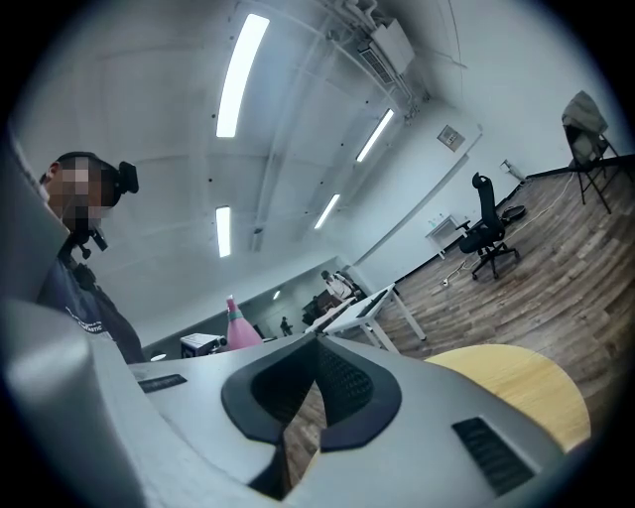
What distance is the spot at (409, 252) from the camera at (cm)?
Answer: 452.3cm
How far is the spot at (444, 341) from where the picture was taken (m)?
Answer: 1.241m
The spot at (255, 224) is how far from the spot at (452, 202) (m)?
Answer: 5.546m
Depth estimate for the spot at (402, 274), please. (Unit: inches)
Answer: 192.7in
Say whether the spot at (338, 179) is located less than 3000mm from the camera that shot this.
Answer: no
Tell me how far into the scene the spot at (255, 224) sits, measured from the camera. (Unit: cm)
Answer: 389.5cm
